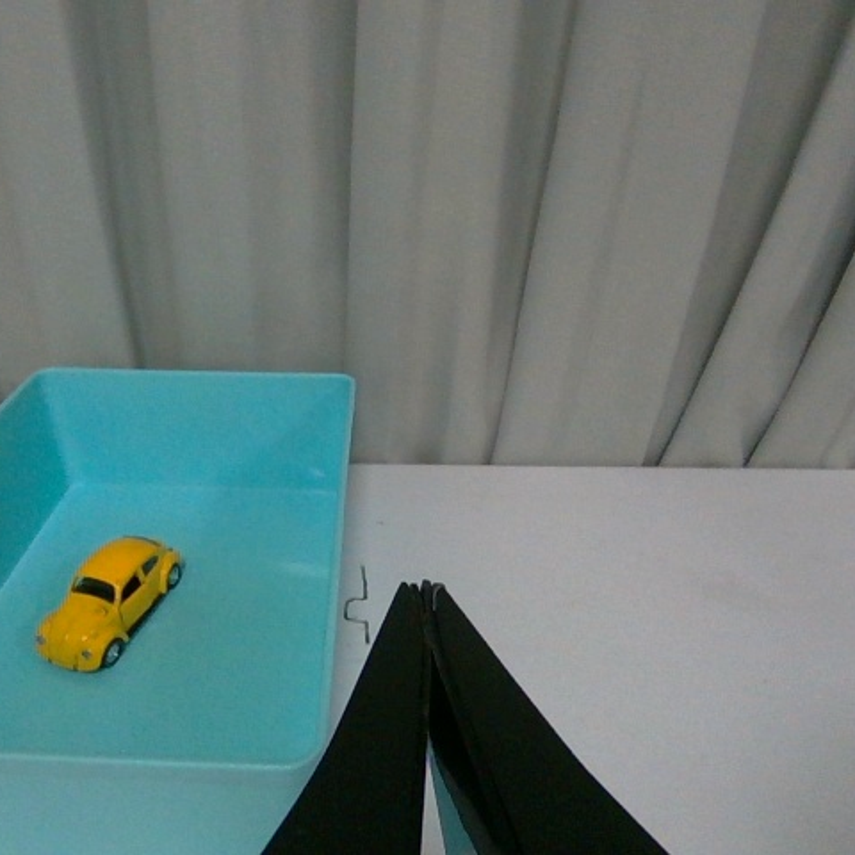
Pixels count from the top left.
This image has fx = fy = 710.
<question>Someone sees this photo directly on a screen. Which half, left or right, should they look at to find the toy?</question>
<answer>Left.</answer>
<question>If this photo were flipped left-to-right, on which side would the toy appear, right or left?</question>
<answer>Right.</answer>
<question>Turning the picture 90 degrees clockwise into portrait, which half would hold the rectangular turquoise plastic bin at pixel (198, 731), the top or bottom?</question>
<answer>Top.</answer>
